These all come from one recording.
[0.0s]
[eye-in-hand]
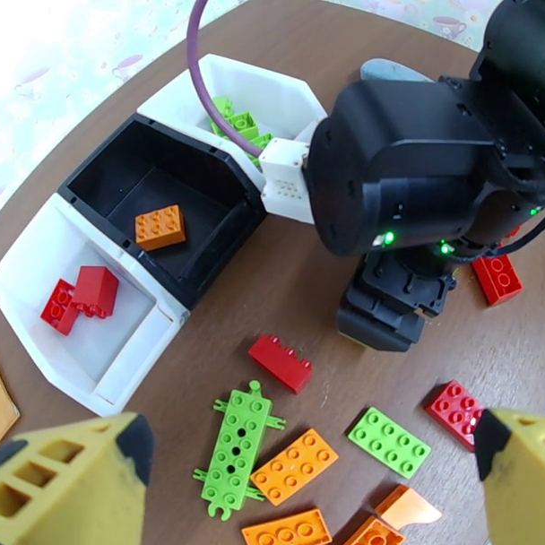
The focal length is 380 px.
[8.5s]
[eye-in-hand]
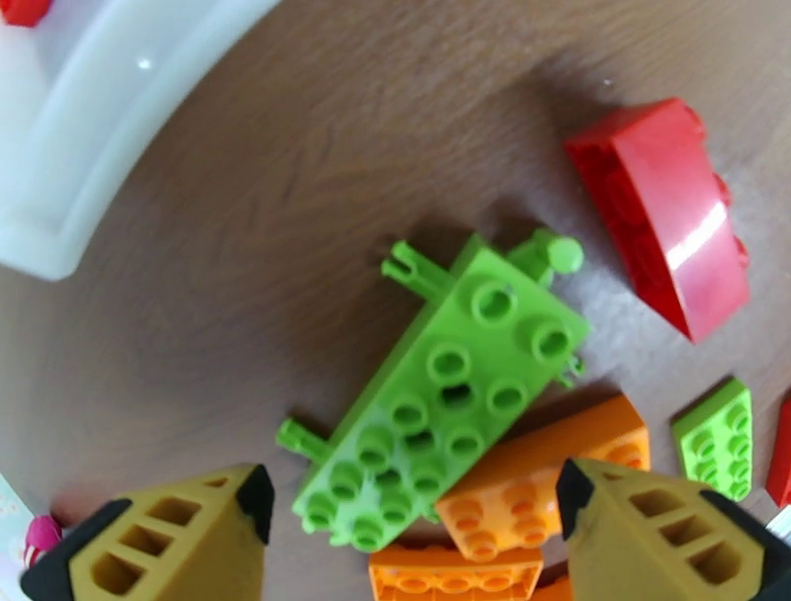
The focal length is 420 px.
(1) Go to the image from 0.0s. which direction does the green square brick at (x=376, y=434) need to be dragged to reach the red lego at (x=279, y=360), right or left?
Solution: left
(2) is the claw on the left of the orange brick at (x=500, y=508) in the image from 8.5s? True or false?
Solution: true
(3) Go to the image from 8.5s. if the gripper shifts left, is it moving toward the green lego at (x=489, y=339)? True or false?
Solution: false
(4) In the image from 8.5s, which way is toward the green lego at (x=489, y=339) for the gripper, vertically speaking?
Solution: up
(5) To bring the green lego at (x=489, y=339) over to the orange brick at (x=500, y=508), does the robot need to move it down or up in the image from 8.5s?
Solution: down
